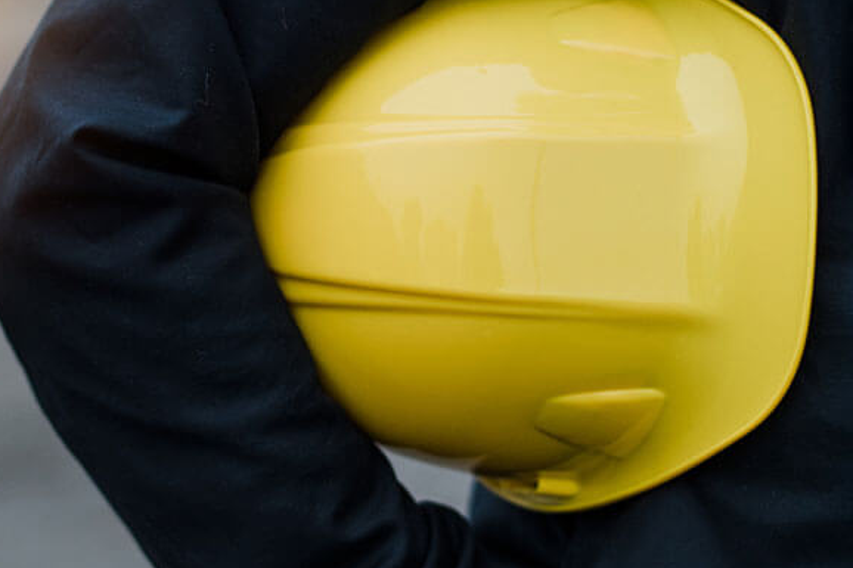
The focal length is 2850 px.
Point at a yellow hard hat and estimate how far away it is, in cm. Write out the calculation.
Location: (554, 227)
Opposite edges: (301, 329), (810, 121)
Apparent span = sqrt((810 - 301)**2 + (329 - 121)**2) = 550 px
True span ~ 22.5 cm
Distance from the camera = focal length * true span / apparent span = 2850 * 22.5 / 550 = 116.6 cm
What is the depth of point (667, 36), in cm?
118.7
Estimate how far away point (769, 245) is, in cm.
114.8
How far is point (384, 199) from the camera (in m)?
1.165
